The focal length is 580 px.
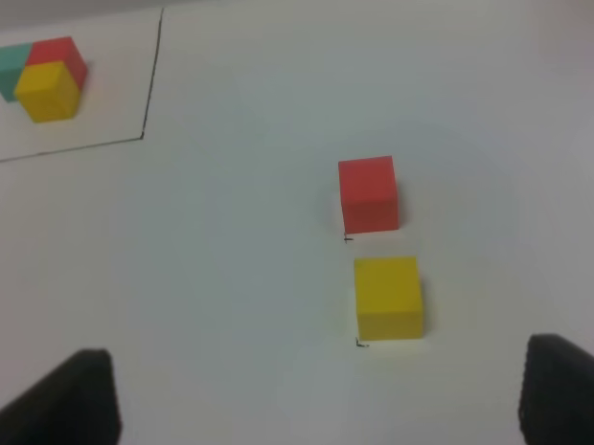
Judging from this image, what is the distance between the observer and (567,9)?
55.9 centimetres

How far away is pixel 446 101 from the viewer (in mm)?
507

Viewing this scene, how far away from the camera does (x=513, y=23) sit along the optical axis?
560 mm

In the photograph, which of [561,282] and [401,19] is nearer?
[561,282]

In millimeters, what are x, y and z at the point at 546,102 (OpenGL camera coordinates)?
(206, 99, -484)

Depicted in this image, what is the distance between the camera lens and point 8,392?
39.4 centimetres

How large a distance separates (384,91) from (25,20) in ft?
1.496

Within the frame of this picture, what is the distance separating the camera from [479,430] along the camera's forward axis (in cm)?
32.9

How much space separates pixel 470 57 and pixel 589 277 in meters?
0.248

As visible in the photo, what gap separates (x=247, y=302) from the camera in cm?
41.1

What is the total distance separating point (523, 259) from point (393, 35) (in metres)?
0.288

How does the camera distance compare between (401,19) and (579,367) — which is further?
(401,19)

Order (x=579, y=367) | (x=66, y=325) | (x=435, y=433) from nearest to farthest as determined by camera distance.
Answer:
(x=579, y=367) < (x=435, y=433) < (x=66, y=325)

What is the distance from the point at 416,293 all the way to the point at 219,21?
434 millimetres

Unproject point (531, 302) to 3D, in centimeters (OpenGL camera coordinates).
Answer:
(15.0, -5.2, -37.4)

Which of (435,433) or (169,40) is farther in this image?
(169,40)

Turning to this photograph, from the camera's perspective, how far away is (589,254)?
1.276ft

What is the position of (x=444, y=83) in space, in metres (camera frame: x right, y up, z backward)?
(0.132, 0.124, -0.523)

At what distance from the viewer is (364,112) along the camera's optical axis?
0.518 meters

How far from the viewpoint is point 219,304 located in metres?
0.413

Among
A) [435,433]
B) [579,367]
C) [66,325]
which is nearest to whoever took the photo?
[579,367]

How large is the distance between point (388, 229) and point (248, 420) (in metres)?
0.169

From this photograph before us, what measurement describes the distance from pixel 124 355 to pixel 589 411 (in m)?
0.353
